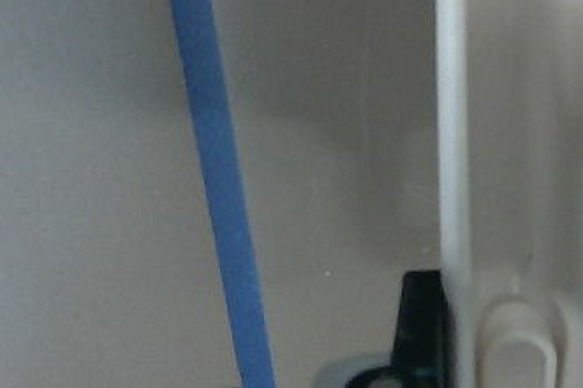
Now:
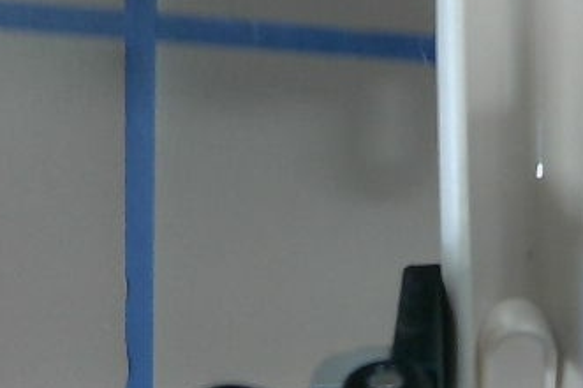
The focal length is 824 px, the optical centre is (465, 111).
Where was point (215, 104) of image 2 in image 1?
out of view
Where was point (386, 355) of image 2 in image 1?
on the gripper
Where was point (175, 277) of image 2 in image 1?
out of view
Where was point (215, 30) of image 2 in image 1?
out of view
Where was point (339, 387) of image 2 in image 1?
on the gripper
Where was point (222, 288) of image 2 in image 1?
out of view
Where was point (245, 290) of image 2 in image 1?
out of view
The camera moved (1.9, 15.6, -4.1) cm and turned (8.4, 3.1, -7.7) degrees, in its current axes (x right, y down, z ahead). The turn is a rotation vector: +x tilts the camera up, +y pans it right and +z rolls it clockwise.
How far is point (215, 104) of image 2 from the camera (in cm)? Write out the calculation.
Match in image 1: out of view, so can't triangulate
Estimated depth ≈ 27.6 cm
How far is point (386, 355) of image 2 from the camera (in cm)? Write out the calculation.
Match in image 1: it moves with the camera, so can't triangulate
Estimated depth ≈ 12.0 cm
